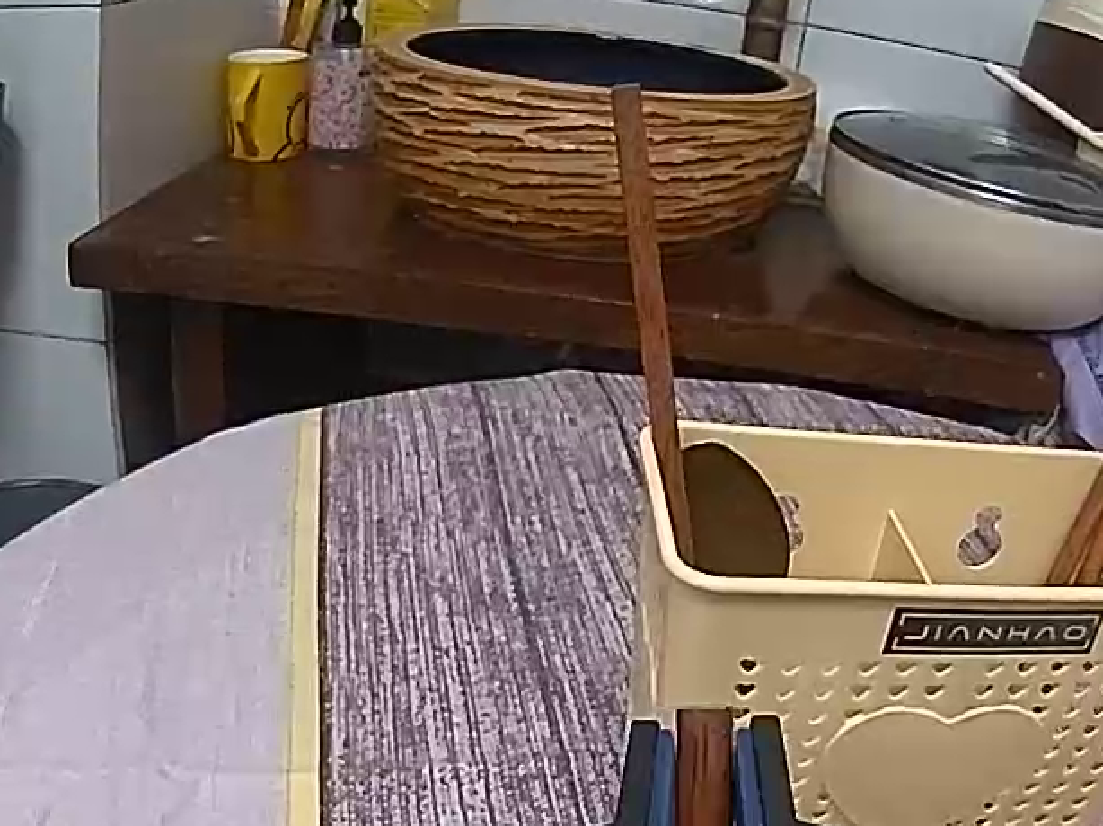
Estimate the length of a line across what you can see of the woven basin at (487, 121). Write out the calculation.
True size ≈ 33.9 cm
Edges: (377, 125), (799, 160)
Size in the image = √((799 − 377)² + (160 − 125)²) = 423 px
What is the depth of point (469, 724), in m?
0.385
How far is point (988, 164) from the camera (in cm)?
82.5
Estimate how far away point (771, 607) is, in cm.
22.5
